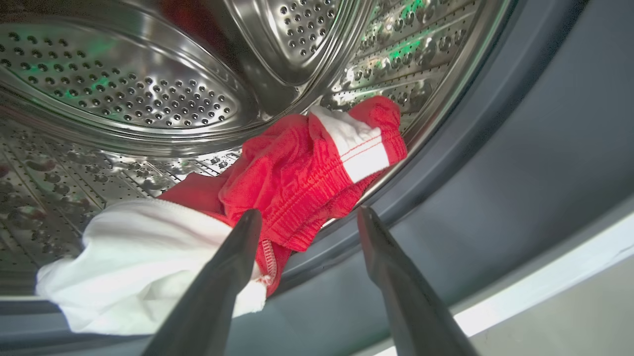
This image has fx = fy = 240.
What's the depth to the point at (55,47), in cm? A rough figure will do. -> 24 centimetres
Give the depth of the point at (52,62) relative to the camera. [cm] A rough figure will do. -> 25 centimetres
